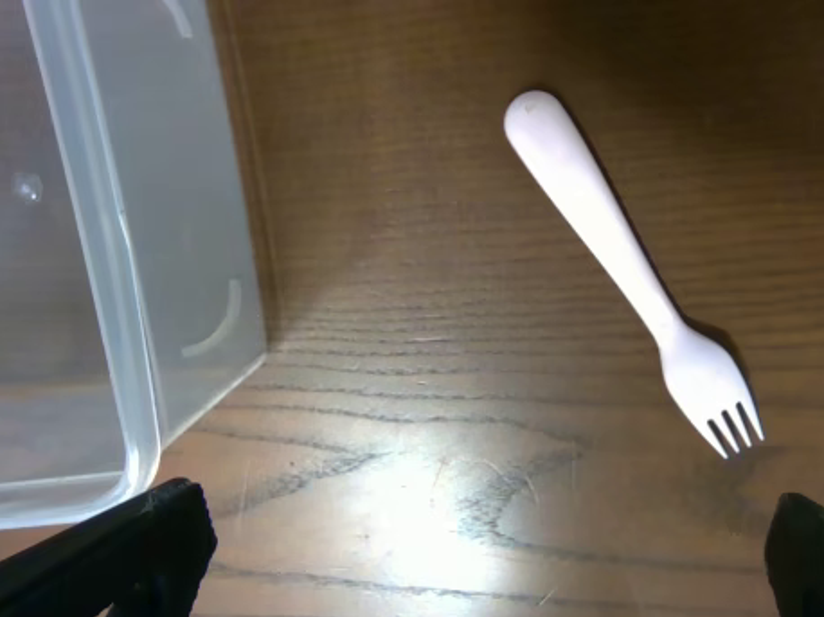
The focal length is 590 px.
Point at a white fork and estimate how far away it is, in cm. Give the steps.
Pixel: (707, 387)
Opposite edges: (514, 99), (747, 445)
Apparent size = √((747 − 514)² + (445 − 99)²) = 417 px
True size ≈ 15.9 cm
Distance from the camera = focal length × true size ÷ apparent size = 590 × 15.9 ÷ 417 = 22.5 cm
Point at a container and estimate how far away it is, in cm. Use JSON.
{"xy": [87, 339], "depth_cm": 24.0}
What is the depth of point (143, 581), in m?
0.079
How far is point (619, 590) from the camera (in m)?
0.248
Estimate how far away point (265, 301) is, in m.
0.232
